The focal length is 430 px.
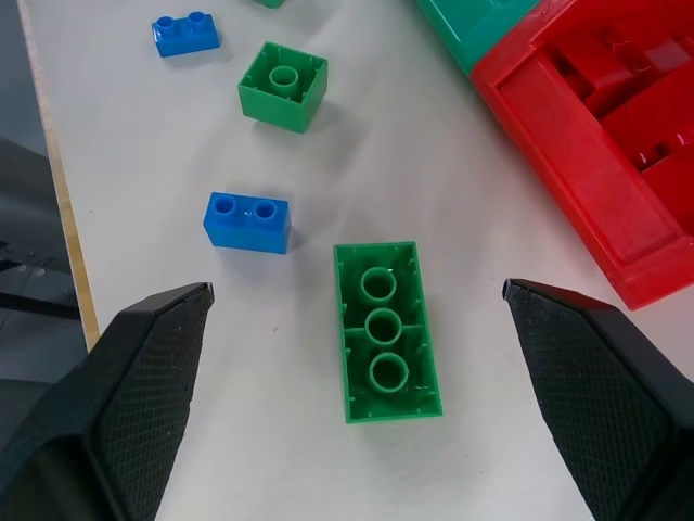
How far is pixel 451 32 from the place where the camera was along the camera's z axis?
0.21 meters

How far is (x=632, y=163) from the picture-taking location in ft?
0.56

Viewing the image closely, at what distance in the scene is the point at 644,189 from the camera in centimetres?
15.5

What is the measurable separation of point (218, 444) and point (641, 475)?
134 millimetres

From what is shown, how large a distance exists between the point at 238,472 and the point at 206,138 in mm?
152

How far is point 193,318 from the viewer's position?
0.09 meters

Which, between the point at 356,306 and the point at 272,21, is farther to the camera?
the point at 272,21

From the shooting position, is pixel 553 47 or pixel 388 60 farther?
pixel 388 60

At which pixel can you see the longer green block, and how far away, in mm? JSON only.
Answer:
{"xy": [386, 331], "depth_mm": 168}

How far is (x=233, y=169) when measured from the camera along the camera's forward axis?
206 mm

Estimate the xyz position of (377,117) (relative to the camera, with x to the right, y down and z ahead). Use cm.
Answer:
(1.9, -7.3, 22.1)

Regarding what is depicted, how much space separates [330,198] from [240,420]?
0.338ft

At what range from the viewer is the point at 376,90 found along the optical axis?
0.23m

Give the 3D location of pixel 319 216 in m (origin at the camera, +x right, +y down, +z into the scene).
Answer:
(-0.010, -0.019, 0.196)

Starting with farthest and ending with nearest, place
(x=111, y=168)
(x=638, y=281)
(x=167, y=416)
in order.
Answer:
(x=111, y=168) > (x=638, y=281) > (x=167, y=416)

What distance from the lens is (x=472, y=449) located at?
6.12 inches

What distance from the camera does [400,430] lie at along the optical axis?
0.516 feet

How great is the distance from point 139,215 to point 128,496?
0.510ft
